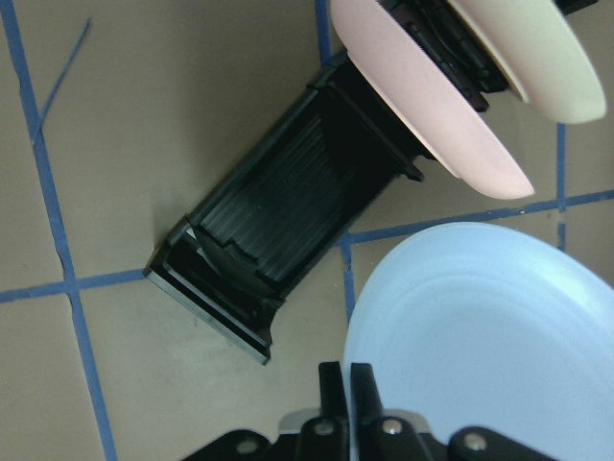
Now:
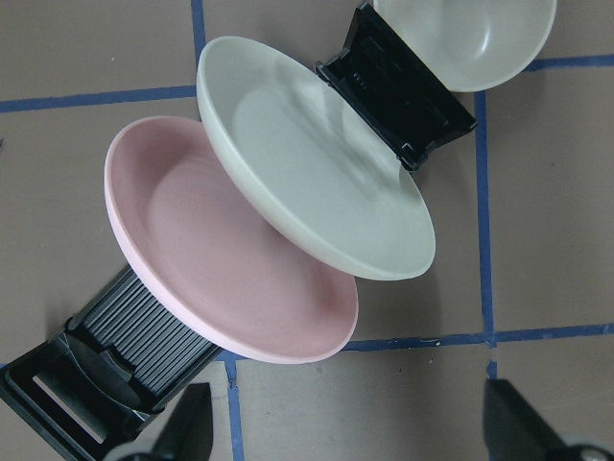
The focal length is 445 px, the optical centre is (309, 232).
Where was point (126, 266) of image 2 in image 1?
[242, 153]
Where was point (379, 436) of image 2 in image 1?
hidden
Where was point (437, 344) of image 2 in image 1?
[522, 212]
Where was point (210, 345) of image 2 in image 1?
[331, 229]
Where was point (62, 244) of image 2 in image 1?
[166, 133]
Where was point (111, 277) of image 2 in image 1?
[224, 167]
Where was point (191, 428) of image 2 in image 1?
on the gripper
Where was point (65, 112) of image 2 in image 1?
out of view
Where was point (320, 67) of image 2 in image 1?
out of view
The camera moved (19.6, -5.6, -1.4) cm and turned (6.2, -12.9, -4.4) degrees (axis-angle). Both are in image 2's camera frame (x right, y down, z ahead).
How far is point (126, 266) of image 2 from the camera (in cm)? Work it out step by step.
Match in image 1: (242, 153)
Lens distortion: small
Without the rotation = (242, 153) rotated by (-6.2, 12.9, 4.4) degrees = (347, 201)
Parallax in x = 347 - 126 = 221 px
Pixels from centre = 347 - 309 = 38 px
Depth = (focal length × move right - pixels from centre × move ahead) / parallax = (445 × 19.6 - 38 × (-1.4)) / 221 = (8722 - (-53.2)) / 221 = 8775.2 / 221 = 39.7 cm
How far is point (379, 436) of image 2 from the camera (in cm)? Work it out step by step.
Match in image 1: hidden, so can't triangulate
Depth by eye ≈ 41.9 cm
